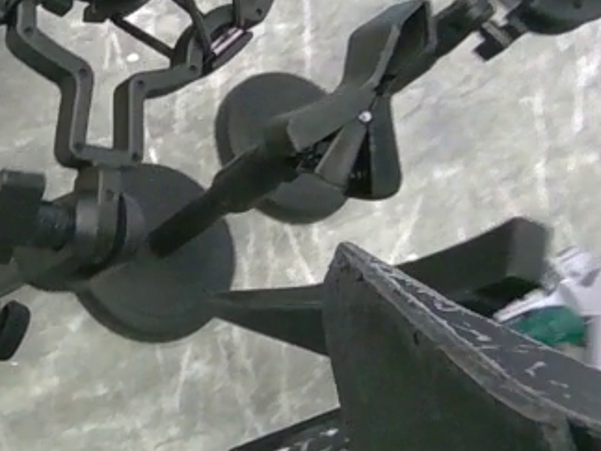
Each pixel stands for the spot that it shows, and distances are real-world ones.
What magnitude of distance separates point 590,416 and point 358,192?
9.65 inches

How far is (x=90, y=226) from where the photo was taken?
16.8 centimetres

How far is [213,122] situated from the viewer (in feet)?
1.79

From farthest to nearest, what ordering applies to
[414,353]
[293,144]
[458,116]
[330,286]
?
[458,116] > [293,144] > [330,286] > [414,353]

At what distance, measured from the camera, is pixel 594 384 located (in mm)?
92

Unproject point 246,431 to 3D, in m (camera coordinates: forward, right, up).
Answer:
(0.491, -0.034, -0.121)

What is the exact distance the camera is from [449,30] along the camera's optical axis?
43.5 centimetres

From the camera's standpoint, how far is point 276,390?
50.9cm

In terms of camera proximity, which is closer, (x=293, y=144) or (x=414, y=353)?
(x=414, y=353)

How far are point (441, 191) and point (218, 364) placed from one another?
0.789ft

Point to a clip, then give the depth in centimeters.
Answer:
(356, 88), 30.7 centimeters

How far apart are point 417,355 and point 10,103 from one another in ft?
1.37

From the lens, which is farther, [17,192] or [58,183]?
[58,183]

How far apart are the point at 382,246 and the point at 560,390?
504 mm

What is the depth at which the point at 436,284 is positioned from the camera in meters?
0.27

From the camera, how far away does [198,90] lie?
1.795 feet

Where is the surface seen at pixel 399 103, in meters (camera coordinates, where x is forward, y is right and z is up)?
(0.648, 0.073, 0.096)

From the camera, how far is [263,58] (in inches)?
23.14
